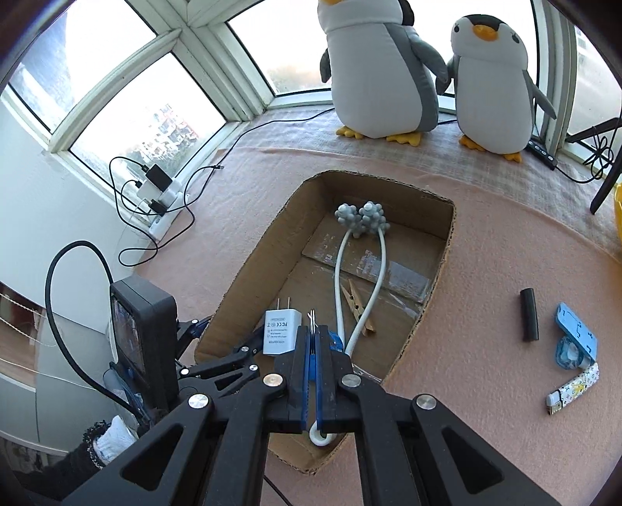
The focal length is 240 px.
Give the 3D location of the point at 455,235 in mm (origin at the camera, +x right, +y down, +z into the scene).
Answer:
(159, -39, 232)

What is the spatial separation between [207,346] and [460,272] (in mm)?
277

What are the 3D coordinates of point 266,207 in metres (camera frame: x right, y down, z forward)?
(-0.072, -0.101, 0.367)

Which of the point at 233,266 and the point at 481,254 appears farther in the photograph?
the point at 233,266

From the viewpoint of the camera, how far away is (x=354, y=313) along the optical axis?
8.92 inches

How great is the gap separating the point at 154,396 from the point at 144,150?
0.585 metres

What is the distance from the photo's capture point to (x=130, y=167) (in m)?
0.399

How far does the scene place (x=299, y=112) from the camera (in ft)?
1.608

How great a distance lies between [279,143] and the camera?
450mm

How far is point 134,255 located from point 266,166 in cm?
37.4

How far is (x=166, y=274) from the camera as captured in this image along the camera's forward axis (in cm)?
41.1

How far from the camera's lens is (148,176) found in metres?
0.429

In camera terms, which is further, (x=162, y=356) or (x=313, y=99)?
(x=313, y=99)

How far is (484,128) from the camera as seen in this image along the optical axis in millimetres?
223

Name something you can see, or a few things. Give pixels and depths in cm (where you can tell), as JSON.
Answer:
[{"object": "patterned lighter", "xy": [573, 389]}, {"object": "white power adapter", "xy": [281, 325], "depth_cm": 23.5}, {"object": "black cylinder", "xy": [529, 315]}, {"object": "blue holder", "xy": [575, 331]}, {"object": "open cardboard box", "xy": [436, 269]}, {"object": "wooden clothespin", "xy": [358, 306], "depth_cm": 23.1}]

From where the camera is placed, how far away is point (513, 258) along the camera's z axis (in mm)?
192

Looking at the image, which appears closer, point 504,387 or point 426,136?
point 504,387

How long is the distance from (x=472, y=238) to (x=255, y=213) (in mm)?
313
